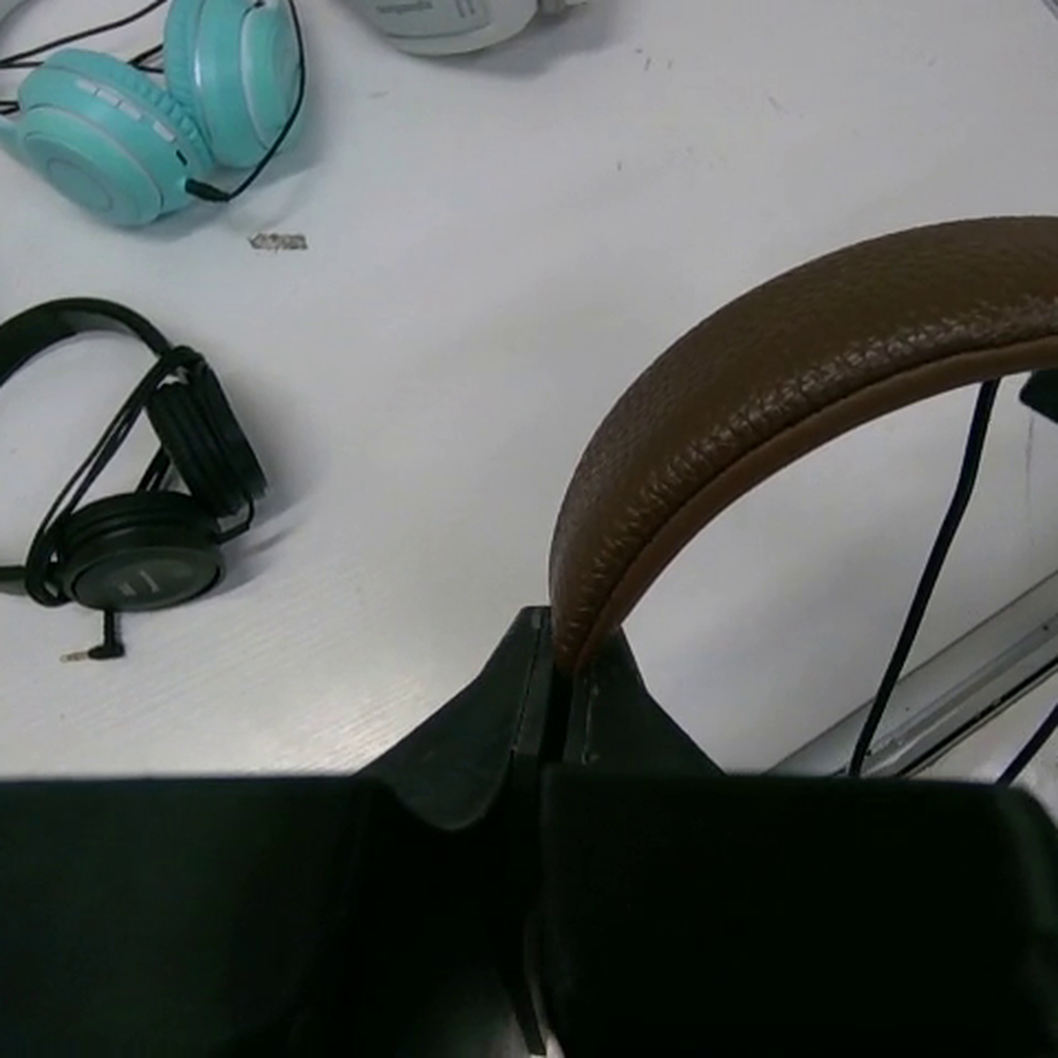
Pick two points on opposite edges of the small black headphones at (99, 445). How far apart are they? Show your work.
Physical span ≈ 13.1 cm
Endpoints: (20, 587), (161, 336)
Span in pixels = √((161 − 20)² + (587 − 336)²) = 288 px
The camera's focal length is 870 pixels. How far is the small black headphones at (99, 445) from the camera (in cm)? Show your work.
Distance = focal length × physical span / span in pixels = 870 × 13.1 / 288 = 39.6 cm
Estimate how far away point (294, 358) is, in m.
0.47
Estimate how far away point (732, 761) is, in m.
0.44
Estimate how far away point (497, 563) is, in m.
0.45
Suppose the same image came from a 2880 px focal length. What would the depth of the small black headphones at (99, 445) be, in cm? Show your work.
Distance = focal length × physical span / span in pixels = 2880 × 13.1 / 288 = 131.0 cm
